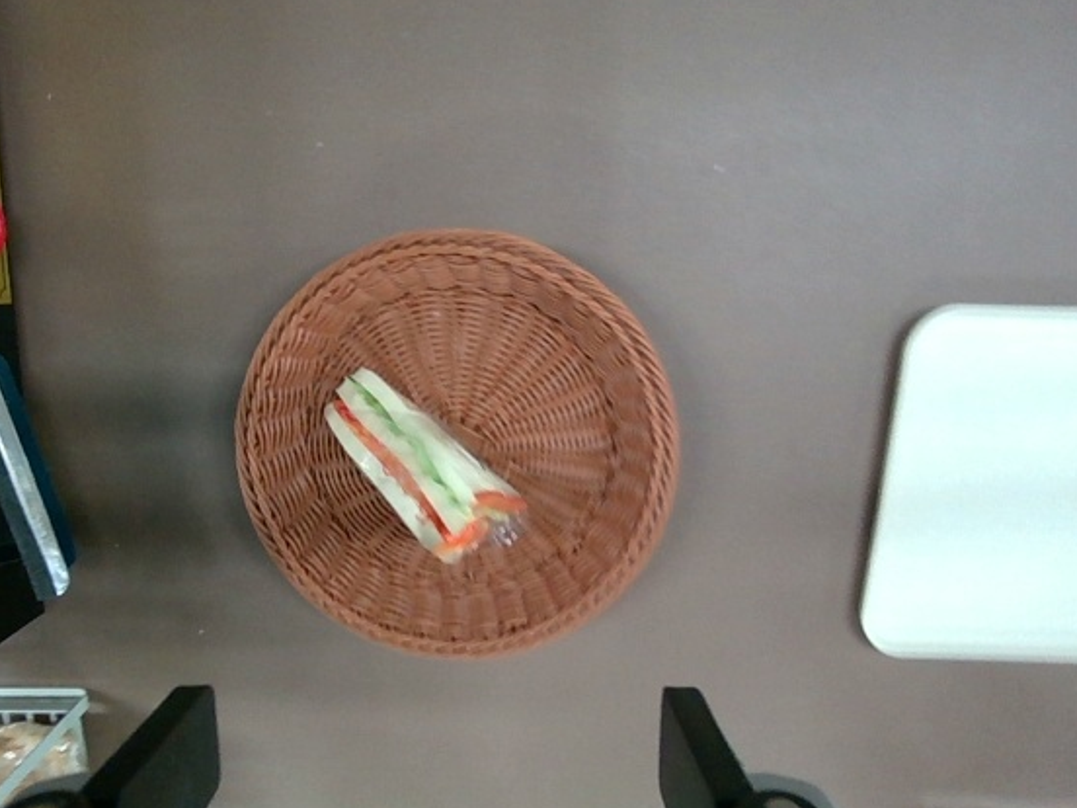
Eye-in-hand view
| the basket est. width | 294 mm |
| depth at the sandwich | 457 mm |
